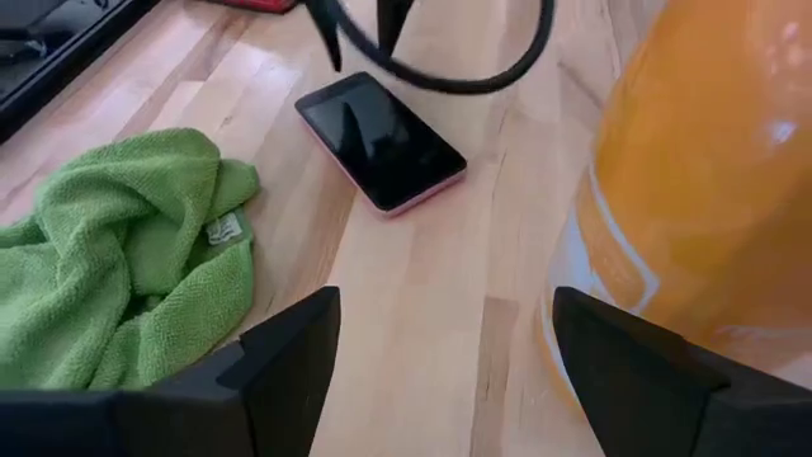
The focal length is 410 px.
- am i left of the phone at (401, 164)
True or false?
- False.
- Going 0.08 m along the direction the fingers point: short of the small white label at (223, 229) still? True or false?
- True.
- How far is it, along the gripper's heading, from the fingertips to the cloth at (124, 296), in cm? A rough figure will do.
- 10 cm.
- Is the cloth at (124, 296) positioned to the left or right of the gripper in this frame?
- Left.
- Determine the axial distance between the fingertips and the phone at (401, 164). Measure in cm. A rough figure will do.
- 20 cm.
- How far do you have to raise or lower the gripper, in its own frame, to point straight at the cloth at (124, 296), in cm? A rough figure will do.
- Down by 6 cm.
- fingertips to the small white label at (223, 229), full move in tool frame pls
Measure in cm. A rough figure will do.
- Left by 14 cm; down by 4 cm; forward by 16 cm.
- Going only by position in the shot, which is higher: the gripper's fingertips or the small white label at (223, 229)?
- The small white label at (223, 229).
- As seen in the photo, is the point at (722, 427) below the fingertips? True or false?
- True.
